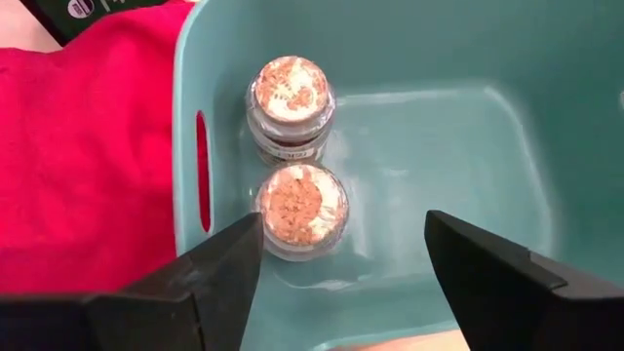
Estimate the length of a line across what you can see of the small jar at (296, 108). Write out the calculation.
True span ≈ 4.0 cm
Edge pixels: (246, 113), (335, 105)
Span in the image = √((335 - 246)² + (113 - 105)²) = 89 px
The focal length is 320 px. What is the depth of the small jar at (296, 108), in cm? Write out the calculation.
Depth = focal length · true span / span in the image = 320 · 4.0 / 89 = 14.4 cm
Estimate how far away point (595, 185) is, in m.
0.17
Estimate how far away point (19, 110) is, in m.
0.16
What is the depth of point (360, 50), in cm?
17.4
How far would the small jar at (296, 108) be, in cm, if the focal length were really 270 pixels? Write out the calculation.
Depth = focal length · true span / span in the image = 270 · 4.0 / 89 = 12.1 cm
